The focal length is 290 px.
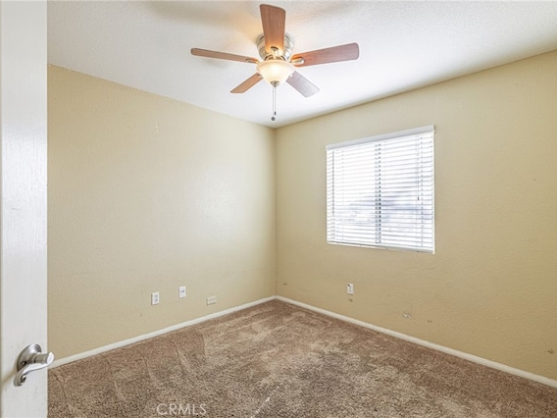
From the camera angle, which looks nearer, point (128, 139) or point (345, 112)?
point (128, 139)

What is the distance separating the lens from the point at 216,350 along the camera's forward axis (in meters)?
2.53

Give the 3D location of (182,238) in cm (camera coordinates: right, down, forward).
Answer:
(-102, 32, 307)

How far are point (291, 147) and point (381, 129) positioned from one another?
4.09 ft

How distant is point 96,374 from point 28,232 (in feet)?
6.93

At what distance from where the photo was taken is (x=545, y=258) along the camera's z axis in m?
2.09

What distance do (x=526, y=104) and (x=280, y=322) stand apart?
2913 millimetres

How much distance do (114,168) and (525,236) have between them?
11.2ft

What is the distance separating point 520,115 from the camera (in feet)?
7.17

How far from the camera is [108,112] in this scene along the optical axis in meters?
2.55

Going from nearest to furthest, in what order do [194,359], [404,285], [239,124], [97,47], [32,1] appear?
1. [32,1]
2. [97,47]
3. [194,359]
4. [404,285]
5. [239,124]

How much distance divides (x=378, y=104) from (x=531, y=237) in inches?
69.1

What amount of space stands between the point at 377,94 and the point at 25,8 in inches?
110

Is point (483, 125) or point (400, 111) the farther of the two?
point (400, 111)

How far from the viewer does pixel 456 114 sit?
97.9 inches

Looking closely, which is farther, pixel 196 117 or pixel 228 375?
pixel 196 117

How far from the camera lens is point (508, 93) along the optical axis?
2.23 m

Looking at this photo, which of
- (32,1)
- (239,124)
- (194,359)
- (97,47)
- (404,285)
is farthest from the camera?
(239,124)

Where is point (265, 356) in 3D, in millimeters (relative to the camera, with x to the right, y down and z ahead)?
(-113, 1250, 2441)

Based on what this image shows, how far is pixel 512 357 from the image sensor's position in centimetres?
222

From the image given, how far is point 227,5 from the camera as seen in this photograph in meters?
1.62

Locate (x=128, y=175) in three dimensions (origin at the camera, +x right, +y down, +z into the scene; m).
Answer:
(-1.40, -0.32, 2.69)

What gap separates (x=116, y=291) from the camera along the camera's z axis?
2.60m
